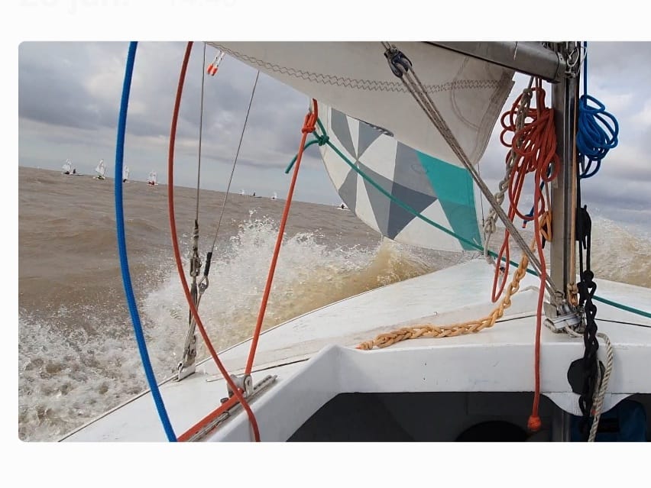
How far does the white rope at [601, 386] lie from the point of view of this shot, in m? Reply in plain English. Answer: 1.60 meters.
